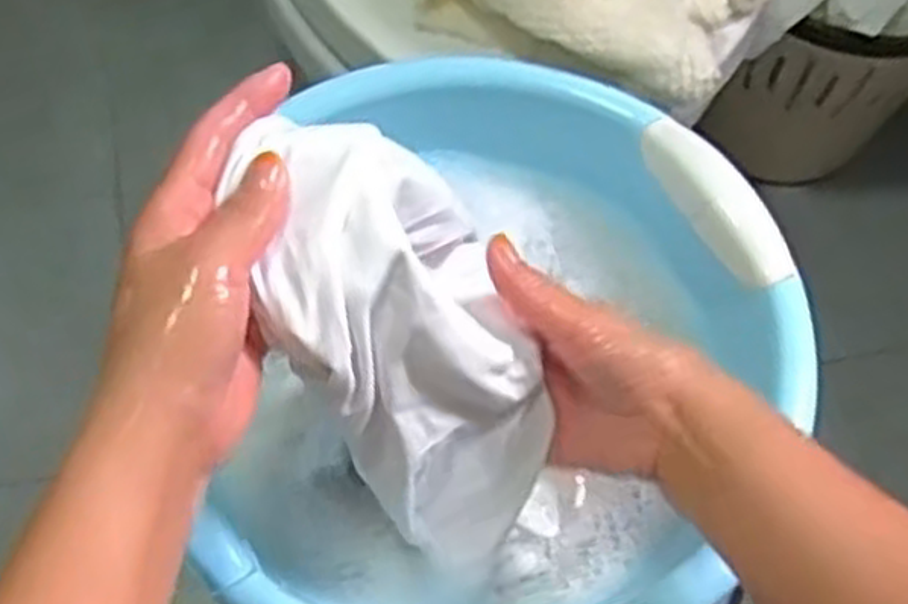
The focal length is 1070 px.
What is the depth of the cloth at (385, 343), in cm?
46.4
